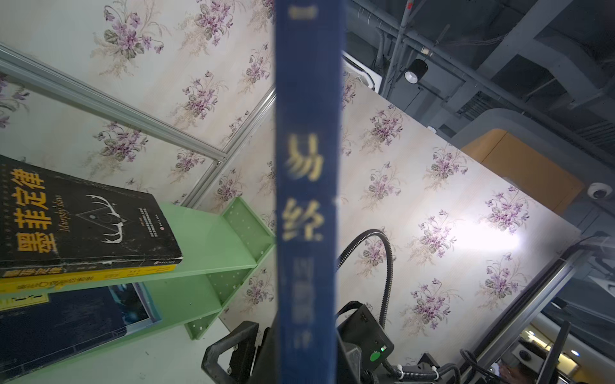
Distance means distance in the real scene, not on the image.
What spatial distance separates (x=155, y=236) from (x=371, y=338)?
0.350 metres

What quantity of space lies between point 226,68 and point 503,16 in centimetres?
290.4

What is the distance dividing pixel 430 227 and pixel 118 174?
0.957 meters

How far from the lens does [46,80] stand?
0.342 metres

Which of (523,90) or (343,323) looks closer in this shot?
(343,323)

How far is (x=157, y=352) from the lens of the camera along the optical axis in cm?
51.8

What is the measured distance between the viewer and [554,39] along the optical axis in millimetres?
1534

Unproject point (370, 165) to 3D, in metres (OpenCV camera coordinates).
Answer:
(0.242, -0.081, 0.779)

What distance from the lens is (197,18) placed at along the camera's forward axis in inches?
20.27

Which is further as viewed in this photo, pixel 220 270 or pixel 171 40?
pixel 171 40

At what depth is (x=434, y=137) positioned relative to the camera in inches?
29.22

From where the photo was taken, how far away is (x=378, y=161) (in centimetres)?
77.5

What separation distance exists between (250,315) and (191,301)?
13.06 inches

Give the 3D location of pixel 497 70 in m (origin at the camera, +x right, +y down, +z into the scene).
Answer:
(1.725, -0.988, 1.915)

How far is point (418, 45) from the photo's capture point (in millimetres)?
2132

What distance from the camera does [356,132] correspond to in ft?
2.625

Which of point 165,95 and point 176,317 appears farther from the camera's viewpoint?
point 165,95

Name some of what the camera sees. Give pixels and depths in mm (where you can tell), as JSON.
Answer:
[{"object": "navy book", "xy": [308, 199]}, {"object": "pale green shelf", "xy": [213, 239], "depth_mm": 531}]
